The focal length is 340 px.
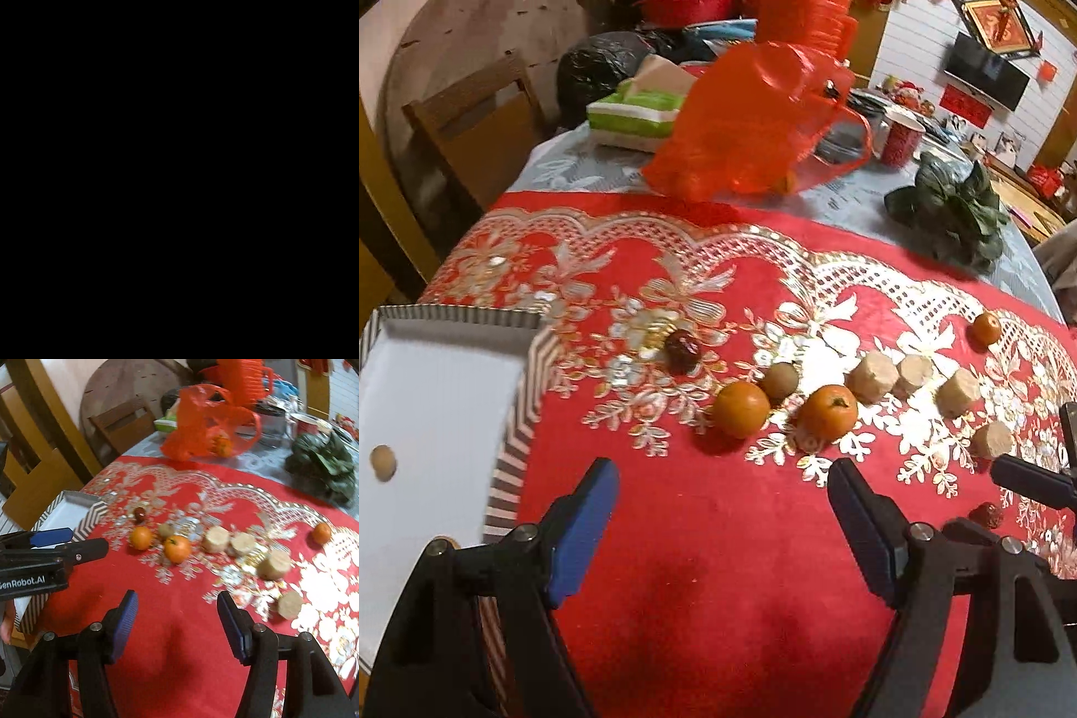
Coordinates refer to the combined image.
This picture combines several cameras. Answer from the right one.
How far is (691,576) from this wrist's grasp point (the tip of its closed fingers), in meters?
0.094

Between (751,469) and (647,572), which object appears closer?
(647,572)

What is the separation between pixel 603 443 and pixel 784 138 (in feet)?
0.887

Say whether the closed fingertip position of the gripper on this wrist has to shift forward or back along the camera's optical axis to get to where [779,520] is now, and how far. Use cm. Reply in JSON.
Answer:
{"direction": "forward", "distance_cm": 5.6}

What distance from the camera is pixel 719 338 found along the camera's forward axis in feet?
0.802

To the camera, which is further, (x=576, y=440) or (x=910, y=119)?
(x=910, y=119)

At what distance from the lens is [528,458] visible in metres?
0.192

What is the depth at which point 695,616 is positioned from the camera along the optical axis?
0.503ft

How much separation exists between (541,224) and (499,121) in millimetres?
608

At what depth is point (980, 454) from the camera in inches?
8.14

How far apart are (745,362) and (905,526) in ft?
0.567

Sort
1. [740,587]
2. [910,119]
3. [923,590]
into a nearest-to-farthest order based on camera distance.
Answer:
[923,590] → [740,587] → [910,119]

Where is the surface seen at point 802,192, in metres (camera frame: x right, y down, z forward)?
(0.101, -0.201, 0.365)

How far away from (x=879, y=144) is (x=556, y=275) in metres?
0.490

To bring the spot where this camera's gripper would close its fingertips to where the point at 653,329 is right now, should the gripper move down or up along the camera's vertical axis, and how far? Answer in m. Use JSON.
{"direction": "up", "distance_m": 0.061}

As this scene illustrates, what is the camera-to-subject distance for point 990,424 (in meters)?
0.203

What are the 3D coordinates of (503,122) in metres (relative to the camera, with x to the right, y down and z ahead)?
(-0.528, -0.587, 0.556)

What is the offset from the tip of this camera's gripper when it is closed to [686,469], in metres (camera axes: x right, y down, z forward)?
(-0.022, 0.027, 0.069)

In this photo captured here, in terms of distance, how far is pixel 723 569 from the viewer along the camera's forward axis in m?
0.169

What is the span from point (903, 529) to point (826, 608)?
138 millimetres

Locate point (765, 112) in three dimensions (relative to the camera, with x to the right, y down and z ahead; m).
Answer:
(0.039, -0.209, 0.229)

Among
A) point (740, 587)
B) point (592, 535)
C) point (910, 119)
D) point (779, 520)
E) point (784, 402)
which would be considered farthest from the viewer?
point (910, 119)

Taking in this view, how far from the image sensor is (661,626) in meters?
0.148

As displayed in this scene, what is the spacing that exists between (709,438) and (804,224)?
23.7cm

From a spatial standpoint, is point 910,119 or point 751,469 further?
point 910,119

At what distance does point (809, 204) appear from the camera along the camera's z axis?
1.162 ft

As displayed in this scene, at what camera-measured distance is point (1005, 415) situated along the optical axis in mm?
228
